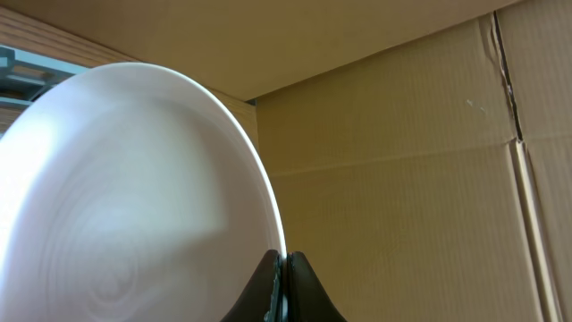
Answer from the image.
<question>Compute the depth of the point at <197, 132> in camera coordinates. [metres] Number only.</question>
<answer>0.128</answer>
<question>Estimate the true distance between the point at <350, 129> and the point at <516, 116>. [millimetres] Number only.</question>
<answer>242</answer>
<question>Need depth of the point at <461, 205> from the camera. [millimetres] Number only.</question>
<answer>431</answer>
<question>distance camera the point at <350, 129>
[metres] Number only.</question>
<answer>0.533</answer>
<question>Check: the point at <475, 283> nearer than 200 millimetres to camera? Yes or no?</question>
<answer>no</answer>
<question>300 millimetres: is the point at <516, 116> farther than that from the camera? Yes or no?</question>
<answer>yes</answer>
